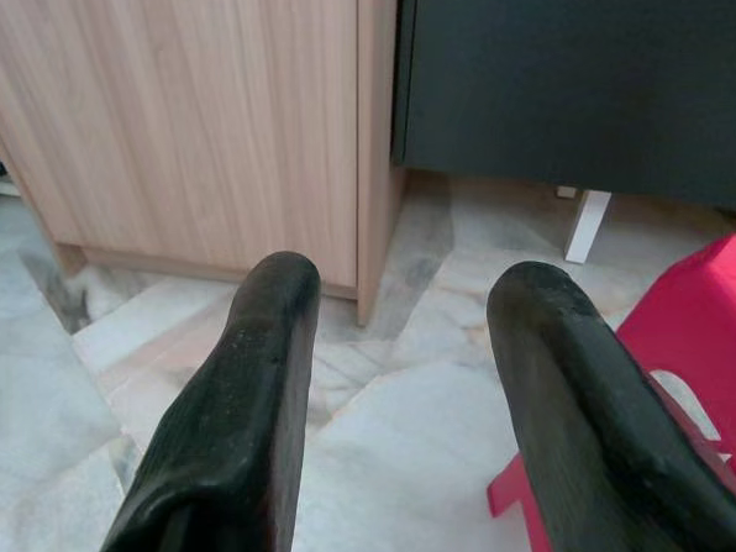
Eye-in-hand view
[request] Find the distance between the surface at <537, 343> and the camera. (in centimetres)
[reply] 8.1 centimetres
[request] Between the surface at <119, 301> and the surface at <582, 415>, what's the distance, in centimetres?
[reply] 94.9 centimetres
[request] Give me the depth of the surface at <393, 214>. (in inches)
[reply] 37.4 inches
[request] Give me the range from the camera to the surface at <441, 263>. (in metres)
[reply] 0.993 metres
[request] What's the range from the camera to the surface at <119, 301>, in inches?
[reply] 35.0 inches
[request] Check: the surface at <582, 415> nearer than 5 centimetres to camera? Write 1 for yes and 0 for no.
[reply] 0
